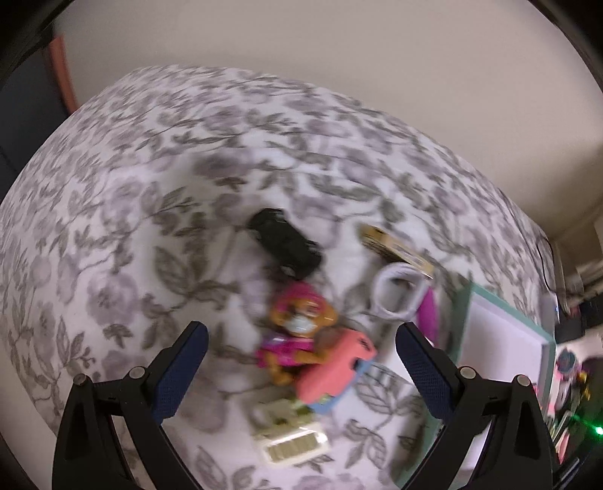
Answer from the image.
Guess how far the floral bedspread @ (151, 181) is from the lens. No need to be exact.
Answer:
225 mm
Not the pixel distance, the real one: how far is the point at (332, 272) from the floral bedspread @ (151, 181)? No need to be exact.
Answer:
234 mm
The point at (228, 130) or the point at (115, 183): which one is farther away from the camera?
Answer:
The point at (228, 130)
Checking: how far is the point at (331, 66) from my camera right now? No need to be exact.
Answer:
330 mm
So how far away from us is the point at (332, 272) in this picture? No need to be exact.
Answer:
216 mm
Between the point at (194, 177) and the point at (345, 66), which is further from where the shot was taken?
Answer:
The point at (345, 66)
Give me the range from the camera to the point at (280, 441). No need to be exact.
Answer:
125 mm
